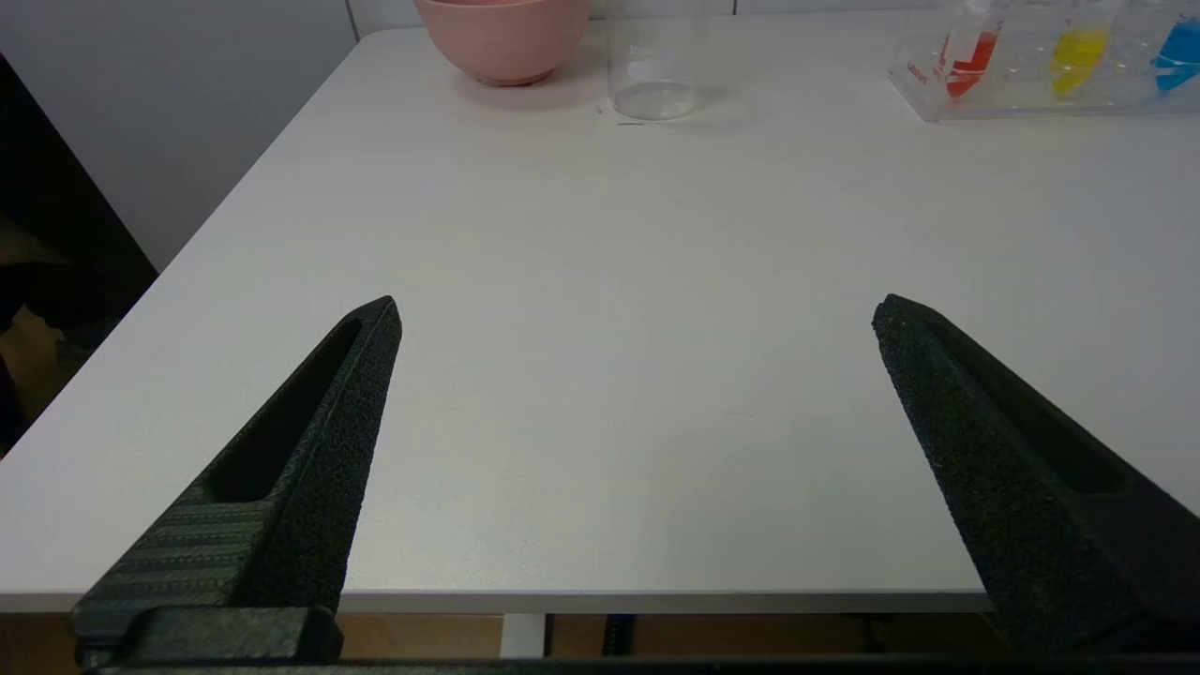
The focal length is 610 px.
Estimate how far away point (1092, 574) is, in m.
0.07
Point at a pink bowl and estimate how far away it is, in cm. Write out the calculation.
Position in the image: (506, 38)
Endpoints: (434, 43), (577, 43)
Size in the image = 577 - 434 = 143 px
Actual size ~ 11.5 cm
Depth = focal length * actual size / size in the image = 610 * 11.5 / 143 = 49.1 cm
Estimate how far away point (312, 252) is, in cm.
36.0
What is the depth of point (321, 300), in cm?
32.9
